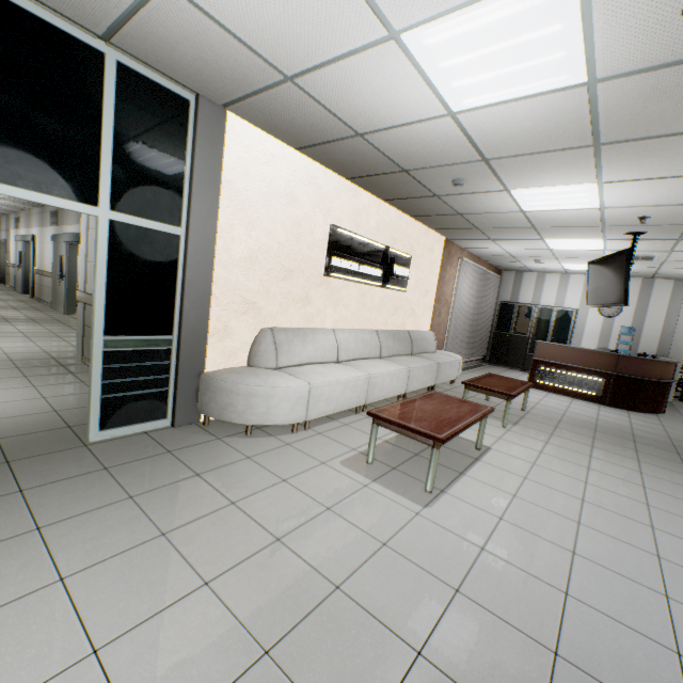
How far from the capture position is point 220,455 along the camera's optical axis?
10.4 ft

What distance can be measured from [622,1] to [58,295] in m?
13.4

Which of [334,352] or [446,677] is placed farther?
[334,352]

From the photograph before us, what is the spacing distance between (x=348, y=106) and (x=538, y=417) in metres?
5.60

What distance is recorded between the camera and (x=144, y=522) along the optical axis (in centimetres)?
220

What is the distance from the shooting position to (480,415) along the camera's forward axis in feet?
12.2

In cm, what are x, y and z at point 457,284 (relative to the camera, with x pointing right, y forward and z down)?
(302, 890, -149)

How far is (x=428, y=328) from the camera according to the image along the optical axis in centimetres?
820

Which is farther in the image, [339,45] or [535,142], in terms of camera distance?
[535,142]

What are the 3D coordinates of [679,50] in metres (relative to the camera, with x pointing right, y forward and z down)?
(1.99, 2.01, -1.71)

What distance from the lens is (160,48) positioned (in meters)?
2.63

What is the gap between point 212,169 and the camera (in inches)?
135

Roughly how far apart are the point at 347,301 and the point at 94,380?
3561 mm

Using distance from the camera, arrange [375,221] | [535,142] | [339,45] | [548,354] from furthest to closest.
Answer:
1. [548,354]
2. [375,221]
3. [535,142]
4. [339,45]

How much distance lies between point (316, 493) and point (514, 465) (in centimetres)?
240

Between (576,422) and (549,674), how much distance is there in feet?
17.8

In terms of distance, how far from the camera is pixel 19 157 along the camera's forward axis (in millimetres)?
2443

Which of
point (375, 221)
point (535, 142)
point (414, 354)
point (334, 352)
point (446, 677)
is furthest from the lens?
point (414, 354)

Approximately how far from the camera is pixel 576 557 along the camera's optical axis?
243 centimetres

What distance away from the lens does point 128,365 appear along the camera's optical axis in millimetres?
3246

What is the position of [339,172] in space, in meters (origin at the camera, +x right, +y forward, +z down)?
(-0.02, 4.71, -2.33)

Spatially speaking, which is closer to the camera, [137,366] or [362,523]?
[362,523]

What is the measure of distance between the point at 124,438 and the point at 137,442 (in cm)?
16
